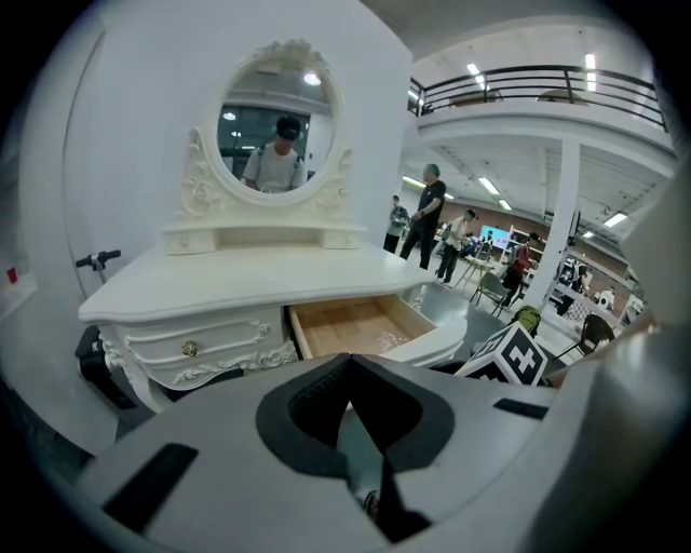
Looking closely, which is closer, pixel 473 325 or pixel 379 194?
pixel 379 194

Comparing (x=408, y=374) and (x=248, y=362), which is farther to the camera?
(x=248, y=362)

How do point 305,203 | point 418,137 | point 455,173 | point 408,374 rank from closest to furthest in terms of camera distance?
point 408,374 < point 305,203 < point 418,137 < point 455,173

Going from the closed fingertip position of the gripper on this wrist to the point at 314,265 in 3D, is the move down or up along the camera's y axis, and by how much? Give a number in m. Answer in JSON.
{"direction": "up", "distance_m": 0.077}

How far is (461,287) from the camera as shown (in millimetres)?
2959

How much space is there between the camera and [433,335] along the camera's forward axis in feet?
0.962

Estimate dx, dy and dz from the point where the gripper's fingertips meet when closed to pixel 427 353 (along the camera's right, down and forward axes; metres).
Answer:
(0.130, 0.085, 0.139)

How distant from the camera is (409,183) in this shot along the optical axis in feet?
14.022

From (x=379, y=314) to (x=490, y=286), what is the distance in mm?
2497

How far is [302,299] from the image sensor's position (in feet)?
1.048

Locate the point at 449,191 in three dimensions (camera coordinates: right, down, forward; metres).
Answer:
(3.353, -2.677, 4.493)

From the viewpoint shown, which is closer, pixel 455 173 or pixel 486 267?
pixel 486 267

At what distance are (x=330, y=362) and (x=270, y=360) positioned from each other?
35.9 cm

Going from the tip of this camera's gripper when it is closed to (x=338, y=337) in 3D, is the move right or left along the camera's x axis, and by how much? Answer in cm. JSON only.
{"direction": "left", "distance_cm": 2.9}

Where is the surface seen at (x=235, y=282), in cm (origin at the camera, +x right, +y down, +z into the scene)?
(-23.5, 1.9, 30.7)

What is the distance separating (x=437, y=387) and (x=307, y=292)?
289 mm

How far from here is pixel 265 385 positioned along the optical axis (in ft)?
0.215

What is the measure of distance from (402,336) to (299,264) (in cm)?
35.6

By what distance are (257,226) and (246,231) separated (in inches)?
3.94

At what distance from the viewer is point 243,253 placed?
464 millimetres

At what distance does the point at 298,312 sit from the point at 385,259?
1.211 ft

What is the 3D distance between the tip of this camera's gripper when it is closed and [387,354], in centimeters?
15.9

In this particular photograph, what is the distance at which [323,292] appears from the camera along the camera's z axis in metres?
0.337

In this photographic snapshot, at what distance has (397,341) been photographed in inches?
16.20

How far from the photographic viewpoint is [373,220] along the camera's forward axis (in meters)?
0.845

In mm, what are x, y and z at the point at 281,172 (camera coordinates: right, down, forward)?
(-248, -383, 535)

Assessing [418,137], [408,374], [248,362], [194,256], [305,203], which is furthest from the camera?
[418,137]
